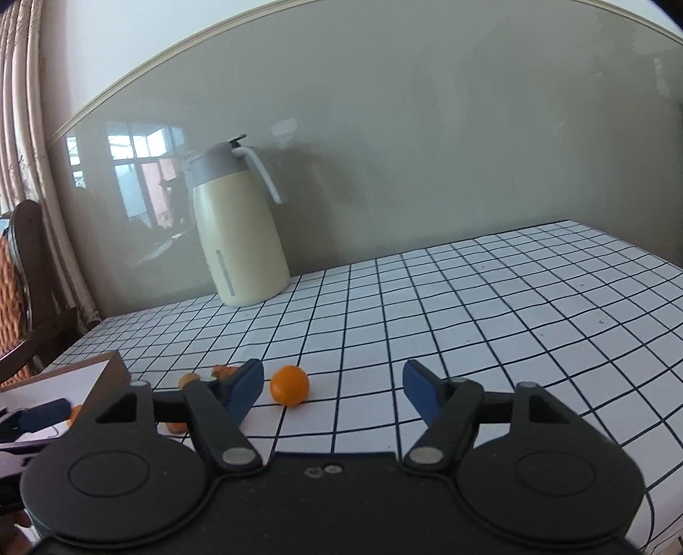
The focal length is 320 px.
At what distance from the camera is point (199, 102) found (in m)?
0.53

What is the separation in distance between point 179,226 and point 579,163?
89.0 cm

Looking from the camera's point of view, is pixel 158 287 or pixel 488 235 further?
pixel 158 287

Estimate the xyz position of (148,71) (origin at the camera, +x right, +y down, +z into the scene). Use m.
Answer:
(-0.426, -0.498, 0.499)

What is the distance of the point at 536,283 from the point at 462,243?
8.88 inches

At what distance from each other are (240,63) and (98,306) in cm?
73.5

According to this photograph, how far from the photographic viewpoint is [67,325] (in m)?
0.62

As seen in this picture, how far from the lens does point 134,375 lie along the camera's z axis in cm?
37.9

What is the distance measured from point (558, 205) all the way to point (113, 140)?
1.02m

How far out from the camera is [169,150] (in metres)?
0.57

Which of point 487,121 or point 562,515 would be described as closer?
point 562,515

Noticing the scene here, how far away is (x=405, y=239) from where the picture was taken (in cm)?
59.9

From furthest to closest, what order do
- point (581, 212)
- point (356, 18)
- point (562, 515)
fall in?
point (581, 212), point (356, 18), point (562, 515)

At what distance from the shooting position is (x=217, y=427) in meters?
0.07

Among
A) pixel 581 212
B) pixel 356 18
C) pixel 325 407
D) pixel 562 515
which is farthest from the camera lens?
pixel 581 212

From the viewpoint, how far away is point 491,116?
1.625 ft

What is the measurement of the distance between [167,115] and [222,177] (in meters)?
0.28

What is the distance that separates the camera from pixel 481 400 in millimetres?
80

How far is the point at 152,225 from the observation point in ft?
2.07

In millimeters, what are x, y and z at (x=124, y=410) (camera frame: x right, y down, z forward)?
(-60, 34, 71)

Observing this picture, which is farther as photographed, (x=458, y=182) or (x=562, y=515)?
(x=458, y=182)

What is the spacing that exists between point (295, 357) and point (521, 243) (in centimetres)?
41.6

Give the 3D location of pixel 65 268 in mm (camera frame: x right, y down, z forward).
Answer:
(-747, -61, 644)
